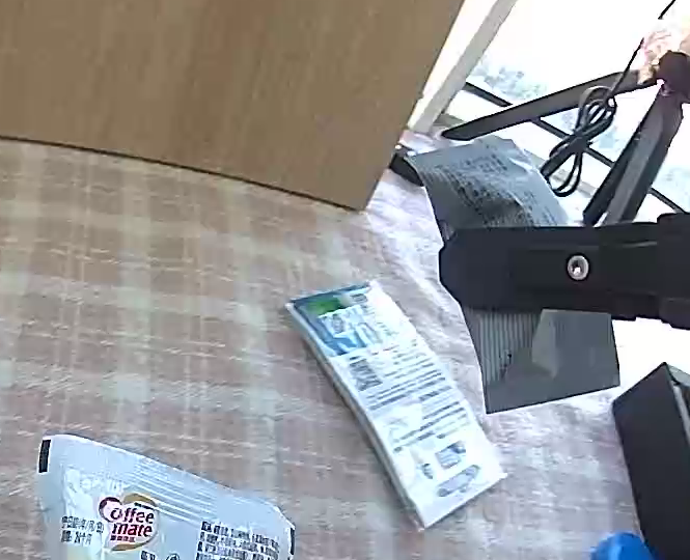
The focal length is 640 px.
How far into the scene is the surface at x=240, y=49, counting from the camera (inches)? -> About 10.5 in.
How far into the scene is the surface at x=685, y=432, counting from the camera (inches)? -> About 11.5 in.
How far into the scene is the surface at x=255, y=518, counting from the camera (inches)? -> About 5.1 in.
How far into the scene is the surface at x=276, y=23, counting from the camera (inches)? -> About 10.4 in.
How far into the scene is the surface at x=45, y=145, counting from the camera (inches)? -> About 10.3 in.
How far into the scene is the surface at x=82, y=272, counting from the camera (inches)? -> About 8.8 in.
